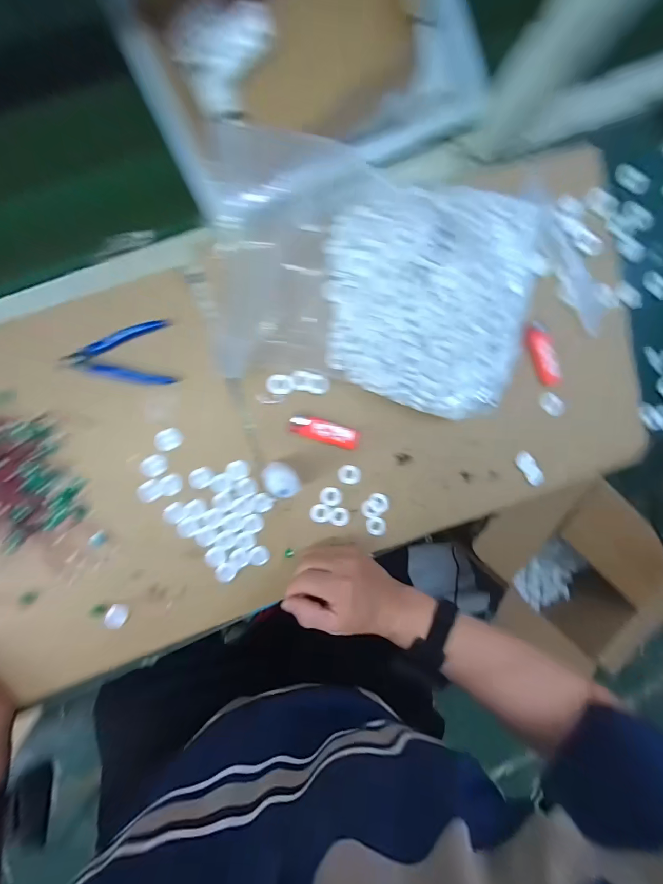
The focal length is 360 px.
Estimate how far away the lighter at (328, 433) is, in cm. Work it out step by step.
Edges: (289, 422), (359, 441)
Actual span across the view ≈ 8.8 cm
Span in the image = √((359 - 289)² + (441 - 422)²) = 73 px
Depth = focal length × actual span / span in the image = 360 × 8.8 / 73 = 43.4 cm
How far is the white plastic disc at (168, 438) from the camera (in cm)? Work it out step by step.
Edges: (154, 440), (182, 439)
Actual span across the view ≈ 3.3 cm
Span in the image = √((182 - 154)² + (440 - 439)²) = 28 px
Depth = focal length × actual span / span in the image = 360 × 3.3 / 28 = 42.4 cm
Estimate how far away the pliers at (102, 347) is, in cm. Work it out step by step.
Edges: (63, 360), (177, 381)
Actual span across the view ≈ 12.7 cm
Span in the image = √((177 - 63)² + (381 - 360)²) = 116 px
Depth = focal length × actual span / span in the image = 360 × 12.7 / 116 = 39.4 cm
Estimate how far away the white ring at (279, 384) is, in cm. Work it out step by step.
Edges: (265, 385), (293, 385)
Actual span across the view ≈ 3.2 cm
Span in the image = 293 - 265 = 28 px
Depth = focal length × actual span / span in the image = 360 × 3.2 / 28 = 41.1 cm
